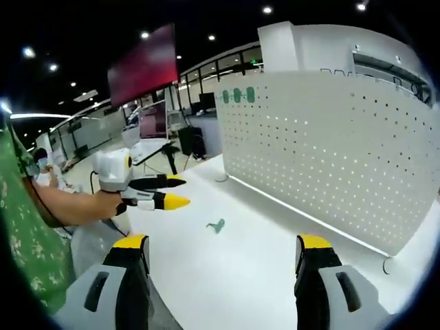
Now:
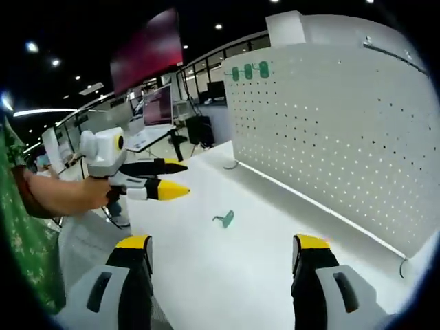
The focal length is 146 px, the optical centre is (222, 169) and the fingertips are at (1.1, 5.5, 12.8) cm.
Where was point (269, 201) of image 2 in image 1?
[256, 210]
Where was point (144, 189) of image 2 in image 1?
[152, 201]
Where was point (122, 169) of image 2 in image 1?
[130, 184]
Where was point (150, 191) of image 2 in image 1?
[157, 203]
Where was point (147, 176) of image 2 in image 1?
[152, 190]
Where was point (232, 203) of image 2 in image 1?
[223, 212]
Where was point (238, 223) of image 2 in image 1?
[229, 230]
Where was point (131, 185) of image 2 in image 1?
[141, 198]
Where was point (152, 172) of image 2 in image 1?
[157, 187]
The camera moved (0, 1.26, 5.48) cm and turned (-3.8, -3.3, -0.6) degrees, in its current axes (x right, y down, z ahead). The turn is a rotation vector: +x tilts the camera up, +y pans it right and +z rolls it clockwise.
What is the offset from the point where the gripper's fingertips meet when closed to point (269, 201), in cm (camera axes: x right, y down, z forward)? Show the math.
In image 1: (256, 210)
Lens distortion: small
With the camera's turn undone = (256, 210) rotated by (3.8, 3.3, 0.6) degrees = (264, 201)
Disparity in x = 264 - 269 = -5 px, too small to triangulate
Depth by eye ≈ 35.9 cm
Right of the camera ≈ 12.2 cm
Down from the camera ≈ 8.1 cm
From the fingertips = (right, down, depth) - fingertips = (12.2, 8.1, 35.9) - (1.1, 5.5, 12.8) = (11.1, 2.6, 23.1) cm
Between the fingers? no
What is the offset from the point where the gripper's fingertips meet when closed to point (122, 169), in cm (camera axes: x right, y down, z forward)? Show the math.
In image 1: (130, 184)
Lens distortion: too large to triangulate
Depth by eye ≈ 21.4 cm
Right of the camera ≈ -17.8 cm
Down from the camera ≈ -0.1 cm
From the fingertips = (right, down, depth) - fingertips = (-17.8, -0.1, 21.4) - (1.1, 5.5, 12.8) = (-18.9, -5.6, 8.6) cm
Between the fingers? no
